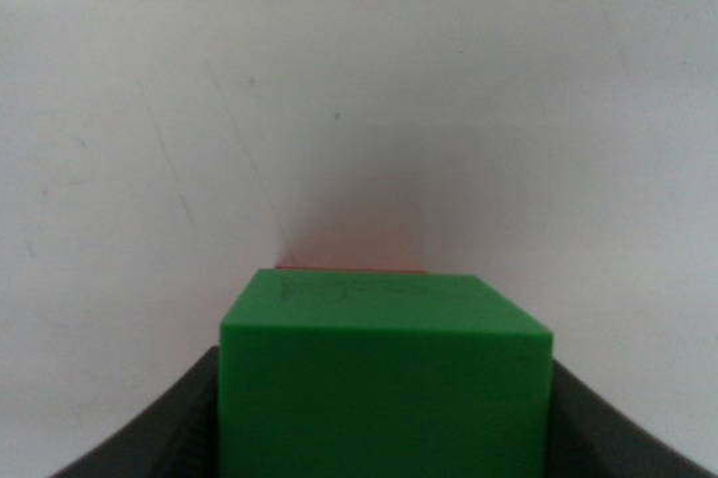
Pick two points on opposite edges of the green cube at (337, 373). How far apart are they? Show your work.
True size ≈ 5.4 cm
Edge pixels: (220, 373), (549, 373)
Size in the image = 549 - 220 = 329 px
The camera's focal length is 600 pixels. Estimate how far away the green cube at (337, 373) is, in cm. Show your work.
Depth = focal length · true size / size in the image = 600 · 5.4 / 329 = 9.8 cm
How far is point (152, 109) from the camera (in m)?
0.191
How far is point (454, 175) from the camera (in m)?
0.196
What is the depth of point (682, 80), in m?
0.198
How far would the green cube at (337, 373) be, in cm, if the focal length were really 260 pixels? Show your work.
Depth = focal length · true size / size in the image = 260 · 5.4 / 329 = 4.3 cm
